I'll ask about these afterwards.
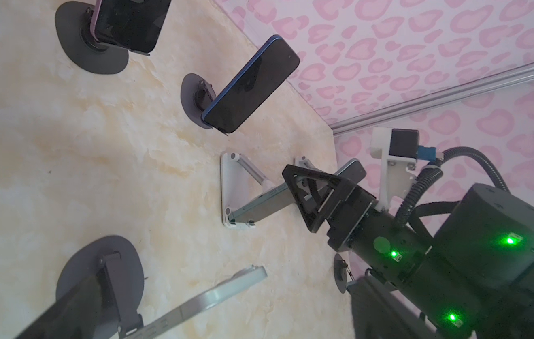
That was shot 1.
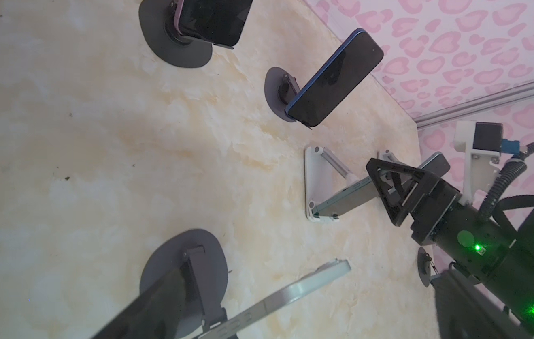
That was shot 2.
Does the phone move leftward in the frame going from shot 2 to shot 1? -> yes
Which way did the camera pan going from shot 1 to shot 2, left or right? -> left
